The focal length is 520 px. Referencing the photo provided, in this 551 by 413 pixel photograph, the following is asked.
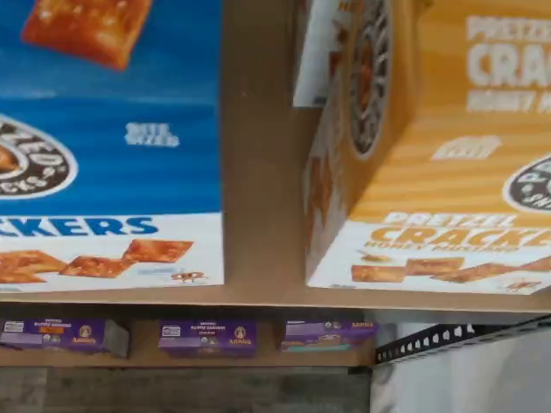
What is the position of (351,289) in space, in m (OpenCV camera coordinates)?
(0.047, 0.051, 0.322)

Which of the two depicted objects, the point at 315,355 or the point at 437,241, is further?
the point at 315,355

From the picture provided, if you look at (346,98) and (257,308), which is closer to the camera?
(346,98)

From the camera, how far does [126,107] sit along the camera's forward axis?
0.418 feet

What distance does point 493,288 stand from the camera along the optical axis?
12.47 inches

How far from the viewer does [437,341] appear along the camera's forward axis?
25.77 inches

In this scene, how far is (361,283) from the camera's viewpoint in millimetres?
303

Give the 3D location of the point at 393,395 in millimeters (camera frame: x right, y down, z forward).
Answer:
(207, 332, 924)

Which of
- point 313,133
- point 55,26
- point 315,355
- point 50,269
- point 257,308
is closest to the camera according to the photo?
point 55,26

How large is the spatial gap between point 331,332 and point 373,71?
0.65 meters

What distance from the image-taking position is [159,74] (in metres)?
0.12

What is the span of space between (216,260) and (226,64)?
168 millimetres

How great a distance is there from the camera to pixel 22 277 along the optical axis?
273 millimetres

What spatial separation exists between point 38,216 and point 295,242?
0.569 feet

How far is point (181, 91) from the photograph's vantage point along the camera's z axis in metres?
0.12

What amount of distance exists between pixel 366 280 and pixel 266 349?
689 mm

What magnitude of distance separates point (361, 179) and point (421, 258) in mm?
90

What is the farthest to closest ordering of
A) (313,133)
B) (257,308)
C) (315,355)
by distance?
(315,355) > (313,133) > (257,308)

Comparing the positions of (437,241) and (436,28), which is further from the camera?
(437,241)

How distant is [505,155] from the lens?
0.15 m

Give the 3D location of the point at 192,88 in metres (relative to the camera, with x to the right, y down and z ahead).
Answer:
(-0.019, -0.027, 0.125)

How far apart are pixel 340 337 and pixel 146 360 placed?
355mm

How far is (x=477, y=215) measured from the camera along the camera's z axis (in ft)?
0.63
